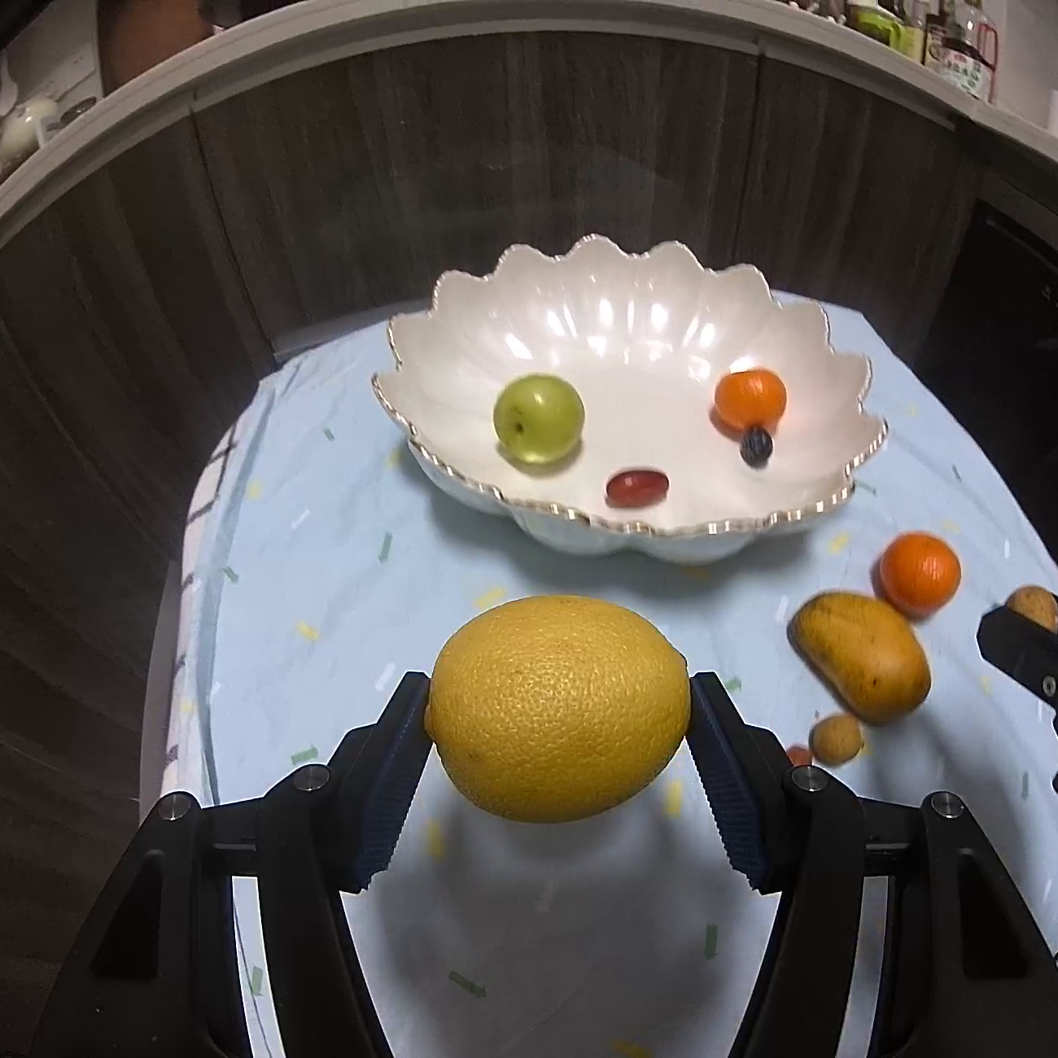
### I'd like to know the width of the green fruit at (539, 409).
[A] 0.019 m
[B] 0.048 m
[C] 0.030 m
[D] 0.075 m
B

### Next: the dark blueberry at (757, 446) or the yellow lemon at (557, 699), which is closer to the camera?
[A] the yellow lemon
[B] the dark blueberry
A

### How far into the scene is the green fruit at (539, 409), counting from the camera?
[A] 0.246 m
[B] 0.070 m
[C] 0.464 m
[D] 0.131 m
A

